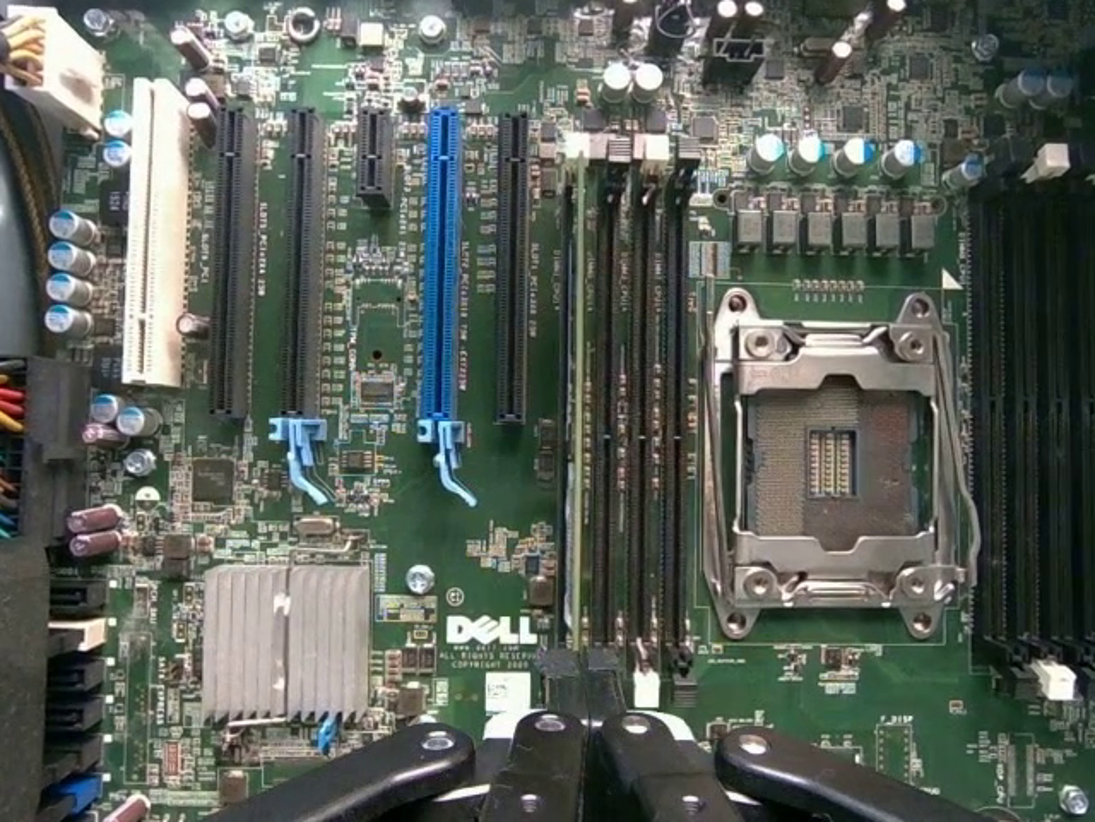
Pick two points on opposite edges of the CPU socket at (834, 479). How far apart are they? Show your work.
Physical size ~ 8.3 cm
Endpoints: (834, 324), (834, 607)
Apparent size = 607 - 324 = 283 px
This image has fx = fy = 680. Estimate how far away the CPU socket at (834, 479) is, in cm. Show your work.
Distance = focal length * physical size / apparent size = 680 * 8.3 / 283 = 19.9 cm
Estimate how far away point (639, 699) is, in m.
0.181
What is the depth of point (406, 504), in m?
0.198
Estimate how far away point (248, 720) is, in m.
0.188
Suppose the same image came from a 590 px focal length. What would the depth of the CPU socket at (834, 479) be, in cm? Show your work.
Distance = focal length * physical size / apparent size = 590 * 8.3 / 283 = 17.3 cm
